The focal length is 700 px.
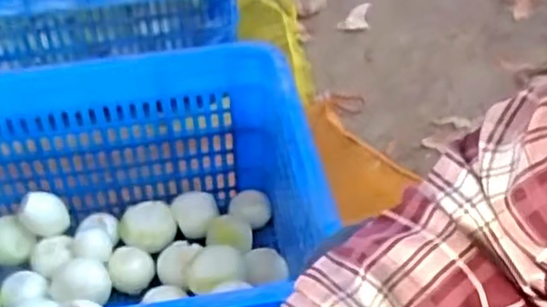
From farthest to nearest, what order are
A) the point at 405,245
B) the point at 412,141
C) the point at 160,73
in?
the point at 412,141
the point at 160,73
the point at 405,245

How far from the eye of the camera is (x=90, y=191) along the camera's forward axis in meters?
0.97

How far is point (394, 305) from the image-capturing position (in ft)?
1.02

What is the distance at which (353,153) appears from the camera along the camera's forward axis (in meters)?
1.05

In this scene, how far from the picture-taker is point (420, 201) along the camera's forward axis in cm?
34.3

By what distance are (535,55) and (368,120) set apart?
0.40 metres

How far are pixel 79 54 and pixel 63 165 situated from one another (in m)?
0.27

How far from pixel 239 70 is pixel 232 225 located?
22.2 cm

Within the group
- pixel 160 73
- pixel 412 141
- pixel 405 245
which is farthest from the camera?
pixel 412 141

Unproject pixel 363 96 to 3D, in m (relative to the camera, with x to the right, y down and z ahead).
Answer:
(0.157, -0.099, 1.248)

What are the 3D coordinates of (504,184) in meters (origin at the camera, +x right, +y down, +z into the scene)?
(0.102, 0.014, 0.315)

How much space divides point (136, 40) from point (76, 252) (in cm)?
39.4

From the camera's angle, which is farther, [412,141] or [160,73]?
[412,141]

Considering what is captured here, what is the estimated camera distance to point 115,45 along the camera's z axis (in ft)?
3.74

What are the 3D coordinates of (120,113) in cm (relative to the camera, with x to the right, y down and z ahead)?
(-19.8, -5.1, 89.9)

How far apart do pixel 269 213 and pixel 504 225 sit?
2.272 ft

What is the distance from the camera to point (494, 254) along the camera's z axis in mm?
328

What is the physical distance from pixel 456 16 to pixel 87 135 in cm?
85.4

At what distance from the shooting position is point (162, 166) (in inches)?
38.57

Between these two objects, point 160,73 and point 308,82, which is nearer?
point 160,73

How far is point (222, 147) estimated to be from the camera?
96.3cm

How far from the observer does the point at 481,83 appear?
128.9 cm
